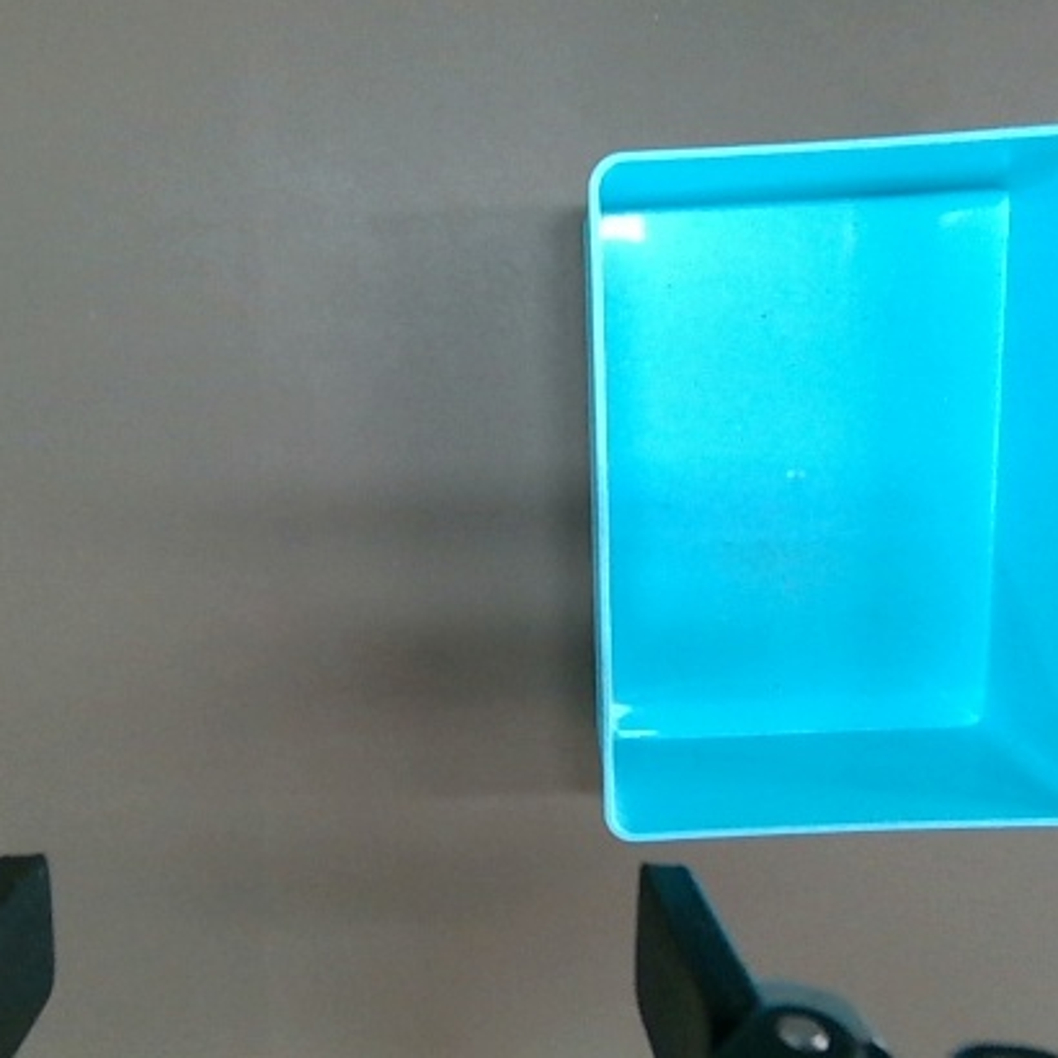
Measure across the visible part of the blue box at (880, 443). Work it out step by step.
Real size ≈ 32.0 cm
Opposite edges: (873, 141), (890, 827)
Size in pixels = √((890 − 873)² + (827 − 141)²) = 686 px
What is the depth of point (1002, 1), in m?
0.501
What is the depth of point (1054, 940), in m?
0.589
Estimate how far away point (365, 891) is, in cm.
60.4
